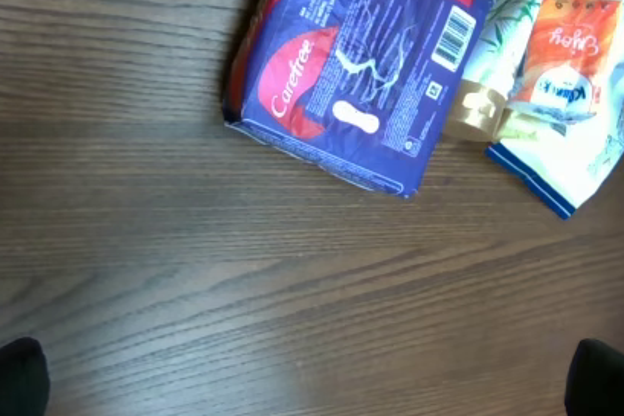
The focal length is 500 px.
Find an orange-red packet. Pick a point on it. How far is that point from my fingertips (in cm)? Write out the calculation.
Where the fingertips would meet: pixel (292, 366), depth ≈ 9.5 cm
Orange-red packet: pixel (562, 84), depth ≈ 29.5 cm
Forward = object depth - fingertip depth = 29.5 - 9.5 = 20.0 cm
Right of the fingertips ≈ 15.9 cm
Down from the fingertips ≈ -9.8 cm
Total distance = √(forward² + right² + down²) = √(20.0² + 15.9² + (-9.8)²) = 27.4 cm
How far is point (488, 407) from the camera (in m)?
0.433
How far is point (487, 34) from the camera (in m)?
0.299
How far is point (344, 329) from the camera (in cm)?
36.6
